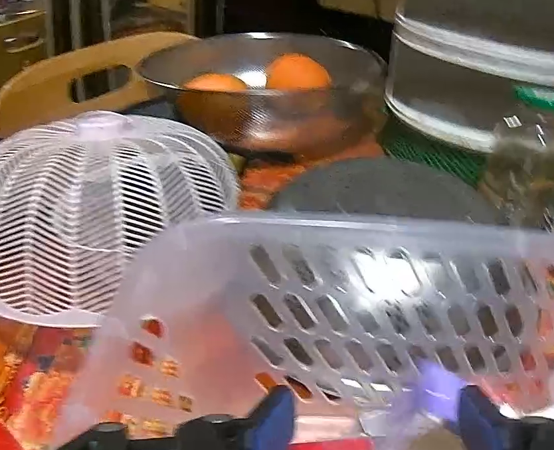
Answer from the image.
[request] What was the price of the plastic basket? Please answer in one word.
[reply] Unknown
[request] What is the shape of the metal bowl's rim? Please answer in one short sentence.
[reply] The rim of the metal bowl is round.
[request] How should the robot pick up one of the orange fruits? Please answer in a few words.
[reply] Grasp it gently, without squeezing.
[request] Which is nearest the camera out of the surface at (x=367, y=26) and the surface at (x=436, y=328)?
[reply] surface at (x=436, y=328)
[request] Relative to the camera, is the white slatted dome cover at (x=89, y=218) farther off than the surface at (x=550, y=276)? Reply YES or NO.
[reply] YES.
